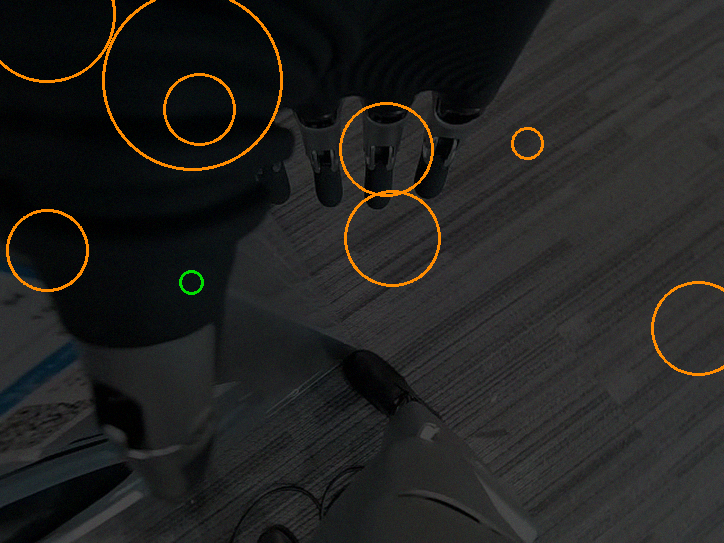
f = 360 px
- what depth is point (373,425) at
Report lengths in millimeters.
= 567
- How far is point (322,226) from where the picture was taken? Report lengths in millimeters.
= 641
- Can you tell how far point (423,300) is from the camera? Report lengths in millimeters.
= 599
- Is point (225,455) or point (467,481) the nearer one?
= point (467,481)
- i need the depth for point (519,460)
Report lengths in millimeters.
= 540
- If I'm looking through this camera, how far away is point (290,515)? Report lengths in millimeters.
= 551
